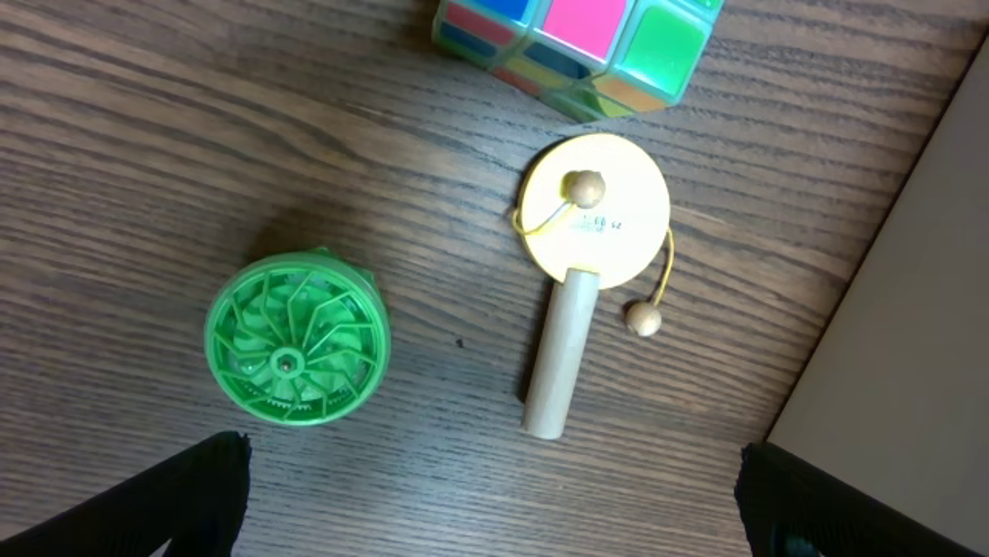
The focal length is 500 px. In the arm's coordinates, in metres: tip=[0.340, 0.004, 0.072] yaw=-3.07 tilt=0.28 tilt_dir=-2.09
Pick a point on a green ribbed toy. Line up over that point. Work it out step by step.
Green ribbed toy: at (297, 322)
Where the gripper would land: (457, 325)
Offset right in the image ≈ -0.046 m
Offset up in the image ≈ 0.010 m
Image right, in the arm's axes = (cos(yaw), sin(yaw)) = (cos(-3.07), sin(-3.07)) = (-0.997, -0.072)
Image up, in the arm's axes = (-sin(yaw), cos(yaw)) = (0.072, -0.997)
Move = offset right * image right + offset up * image up = -0.046 * (-0.997, -0.072) + 0.010 * (0.072, -0.997) = (0.047, -0.007) m
Target = tip + move = (0.340, 0.004) + (0.047, -0.007) = (0.387, -0.003) m
Distance to move = sqrt(0.047^2 + (-0.007)^2) = 0.048 m
Lined up before the move (within 0.02 m)? 0.048 >= 0.02, so no
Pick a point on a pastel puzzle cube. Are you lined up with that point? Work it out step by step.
Pastel puzzle cube: at (598, 54)
Where the gripper would land: (457, 325)
Offset right in the image ≈ 0.026 m
Offset up in the image ≈ 0.076 m
Image right, in the arm's axes = (cos(yaw), sin(yaw)) = (cos(-3.07), sin(-3.07)) = (-0.997, -0.072)
Image up, in the arm's axes = (-sin(yaw), cos(yaw)) = (0.072, -0.997)
Move = offset right * image right + offset up * image up = 0.026 * (-0.997, -0.072) + 0.076 * (0.072, -0.997) = (-0.020, -0.078) m
Target = tip + move = (0.340, 0.004) + (-0.020, -0.078) = (0.320, -0.074) m
Distance to move = sqrt((-0.020)^2 + (-0.078)^2) = 0.081 m
Lined up (within 0.02 m)? 0.081 >= 0.02, so no
